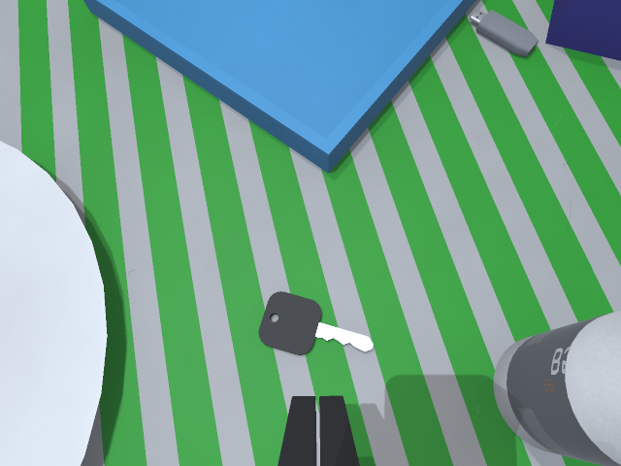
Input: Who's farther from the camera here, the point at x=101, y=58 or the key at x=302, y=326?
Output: The point at x=101, y=58.
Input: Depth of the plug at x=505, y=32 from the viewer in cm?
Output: Approx. 25.0 cm.
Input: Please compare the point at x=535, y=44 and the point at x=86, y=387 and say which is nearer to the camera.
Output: The point at x=86, y=387.
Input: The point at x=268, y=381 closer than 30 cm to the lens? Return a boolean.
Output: True
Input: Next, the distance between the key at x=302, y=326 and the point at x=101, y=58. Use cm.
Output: Approx. 19.9 cm.
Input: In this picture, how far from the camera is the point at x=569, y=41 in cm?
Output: Approx. 25.0 cm.
